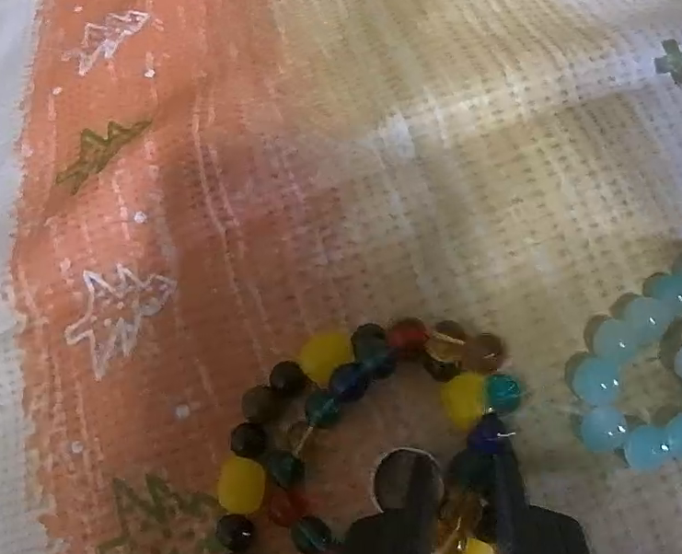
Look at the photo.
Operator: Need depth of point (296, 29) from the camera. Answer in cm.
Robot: ~19.2 cm
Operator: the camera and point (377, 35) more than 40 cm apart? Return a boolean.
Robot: false
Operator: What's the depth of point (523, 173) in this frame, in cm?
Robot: ~15.0 cm
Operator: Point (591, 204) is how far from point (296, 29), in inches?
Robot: ~4.8 in
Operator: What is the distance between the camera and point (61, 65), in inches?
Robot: ~8.5 in
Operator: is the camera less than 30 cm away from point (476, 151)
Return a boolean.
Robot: true
